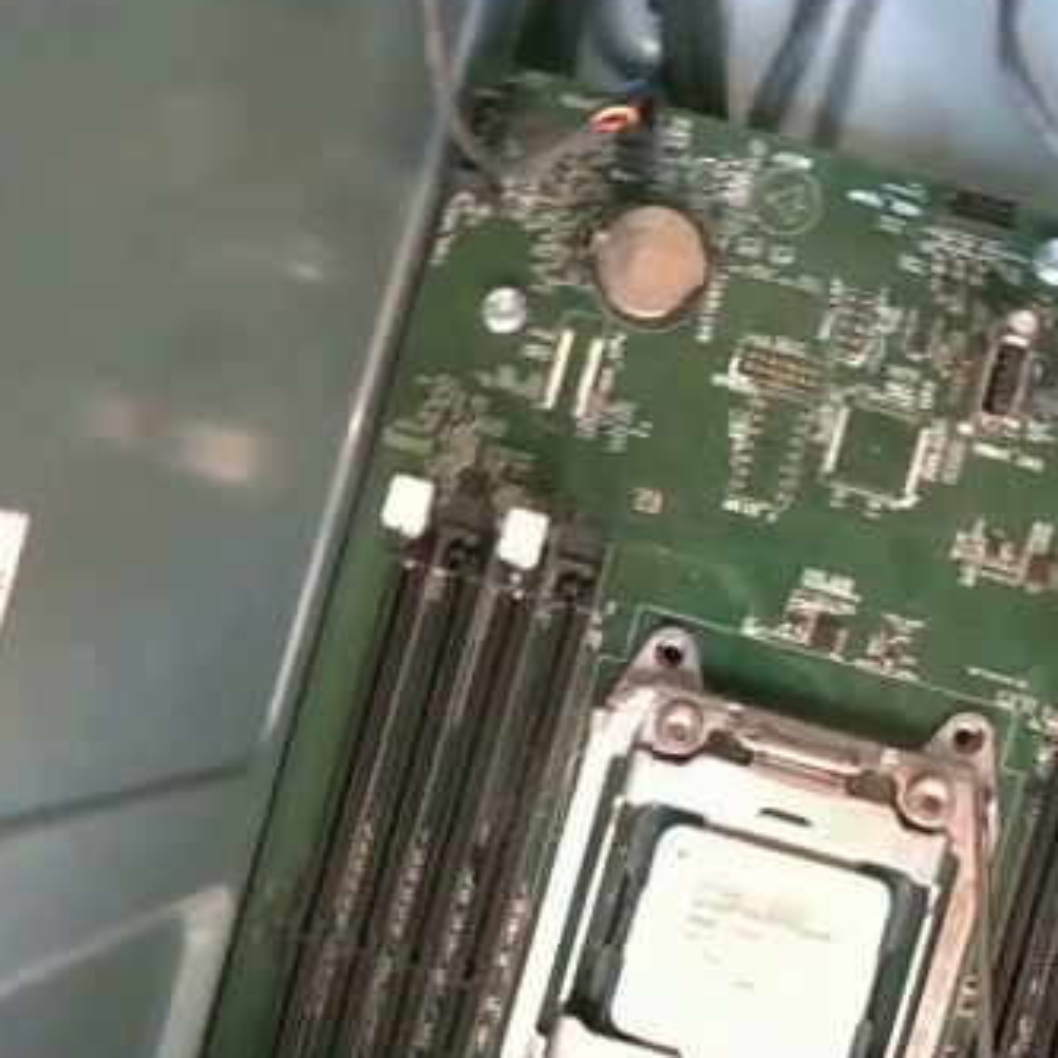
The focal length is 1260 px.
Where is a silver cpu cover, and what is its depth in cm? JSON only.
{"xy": [758, 901], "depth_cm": 22.0}
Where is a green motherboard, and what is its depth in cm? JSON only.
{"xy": [885, 435], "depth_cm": 22.8}
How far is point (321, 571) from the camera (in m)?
0.224
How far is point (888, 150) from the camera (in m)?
0.243
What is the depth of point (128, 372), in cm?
14.1
